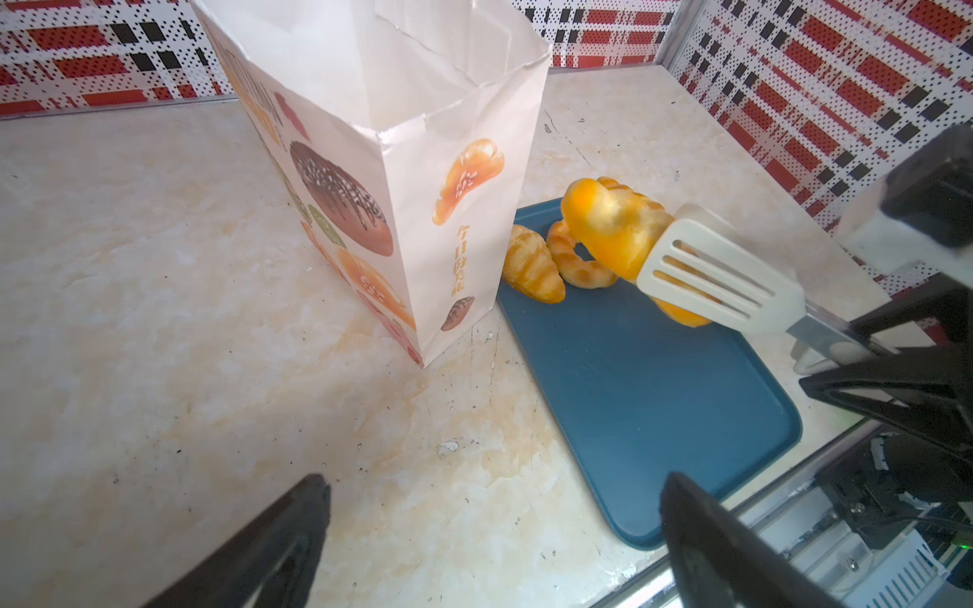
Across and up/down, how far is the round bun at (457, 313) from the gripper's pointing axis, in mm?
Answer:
left: 32, down: 73
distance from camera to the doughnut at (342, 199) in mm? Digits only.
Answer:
181
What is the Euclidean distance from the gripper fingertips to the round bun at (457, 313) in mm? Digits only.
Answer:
246
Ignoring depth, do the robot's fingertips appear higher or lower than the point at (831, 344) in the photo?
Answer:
lower
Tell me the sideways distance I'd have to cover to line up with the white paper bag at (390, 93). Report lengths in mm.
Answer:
left: 91
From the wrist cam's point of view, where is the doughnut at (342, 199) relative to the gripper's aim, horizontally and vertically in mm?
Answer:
left: 78, up: 51
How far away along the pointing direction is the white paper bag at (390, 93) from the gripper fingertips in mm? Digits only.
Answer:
300
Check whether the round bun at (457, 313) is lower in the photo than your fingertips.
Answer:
no
